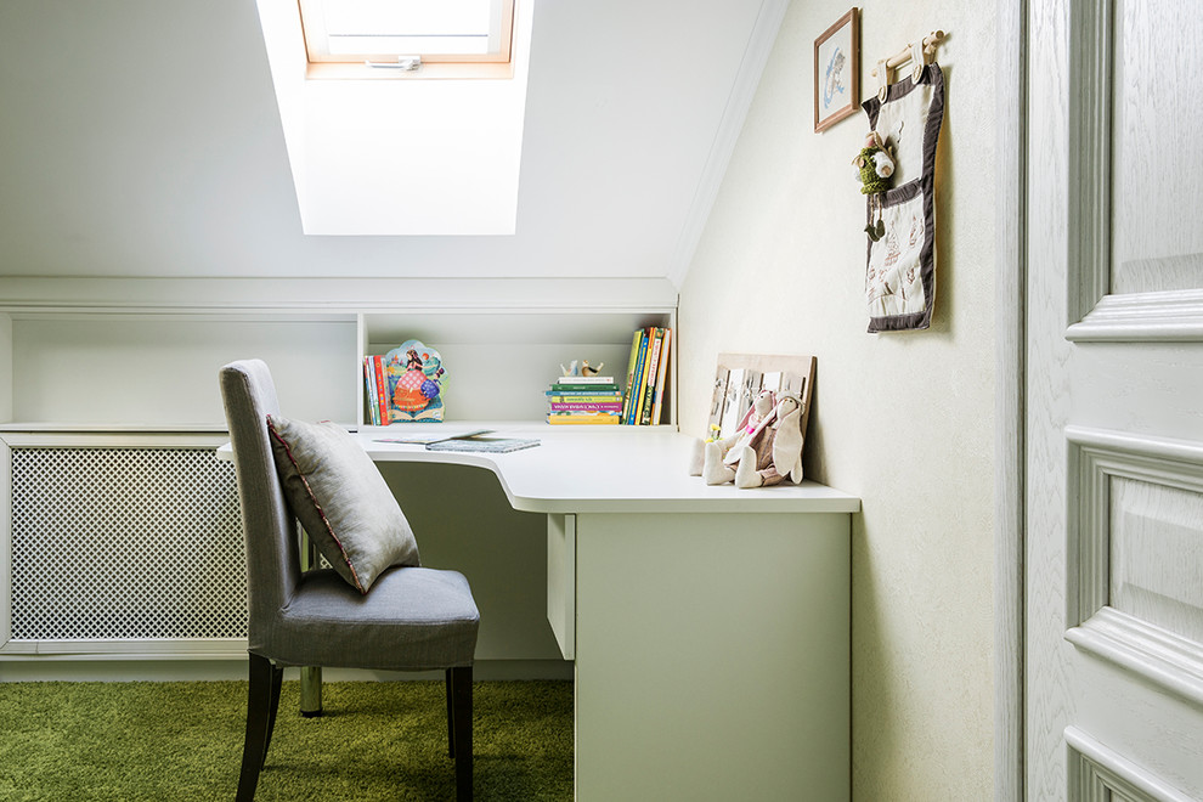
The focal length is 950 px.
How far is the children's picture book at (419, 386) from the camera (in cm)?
288.1
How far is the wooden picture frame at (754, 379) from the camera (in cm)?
202.9
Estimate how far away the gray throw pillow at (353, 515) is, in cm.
182.7
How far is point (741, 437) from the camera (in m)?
1.81
